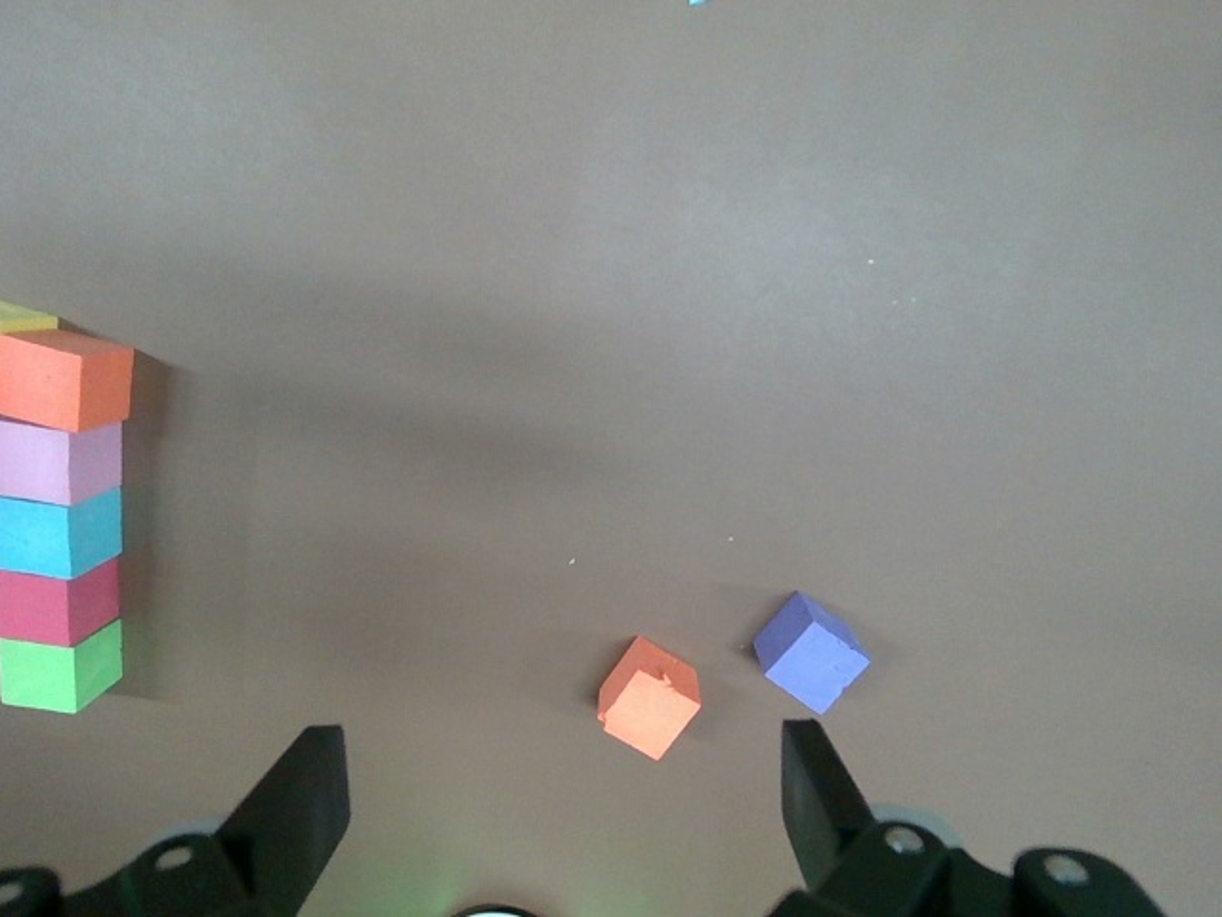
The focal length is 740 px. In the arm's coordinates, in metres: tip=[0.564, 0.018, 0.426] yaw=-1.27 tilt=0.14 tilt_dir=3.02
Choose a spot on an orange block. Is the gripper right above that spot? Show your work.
Orange block: pixel (652, 688)
Where the gripper would land: (626, 406)
Offset right in the picture ~ 0.020 m
Offset up in the picture ~ -0.212 m
Picture right, in the arm's axes = (cos(yaw), sin(yaw)) = (cos(-1.27), sin(-1.27)) = (0.296, -0.955)
Picture up, in the arm's axes = (-sin(yaw), cos(yaw)) = (0.955, 0.296)
Move = offset right * picture right + offset up * picture up = 0.020 * (0.296, -0.955) + (-0.212) * (0.955, 0.296) = (-0.197, -0.082) m
New position = tip + move = (0.564, 0.018) + (-0.197, -0.082) = (0.367, -0.064) m
Length of the move = sqrt((-0.197)**2 + (-0.082)**2) = 0.213 m
Lined up (within 0.02 m)? 0.213 >= 0.02, so no
